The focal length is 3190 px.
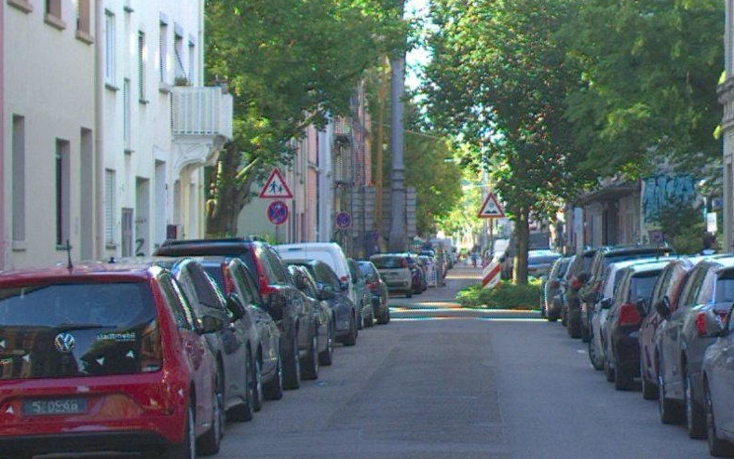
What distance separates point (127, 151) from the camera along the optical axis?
176 feet

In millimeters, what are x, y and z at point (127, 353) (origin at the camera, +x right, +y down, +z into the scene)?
(-1614, 834, 21608)

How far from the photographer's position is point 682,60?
252 ft

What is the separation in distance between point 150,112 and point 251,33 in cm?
2127

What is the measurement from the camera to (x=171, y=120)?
61.5 meters

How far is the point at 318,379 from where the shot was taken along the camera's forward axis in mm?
36466

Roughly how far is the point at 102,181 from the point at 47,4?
662cm

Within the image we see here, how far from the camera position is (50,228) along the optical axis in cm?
4593

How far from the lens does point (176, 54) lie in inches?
2471

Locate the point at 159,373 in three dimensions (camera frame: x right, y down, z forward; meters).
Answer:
(-1.40, 0.97, 21.66)

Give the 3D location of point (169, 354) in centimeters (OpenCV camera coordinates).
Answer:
(-133, 84, 2160)

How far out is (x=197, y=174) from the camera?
66.8 meters

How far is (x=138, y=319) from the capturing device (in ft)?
71.3

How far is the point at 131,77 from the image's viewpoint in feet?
177

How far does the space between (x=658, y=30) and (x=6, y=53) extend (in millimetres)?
39492
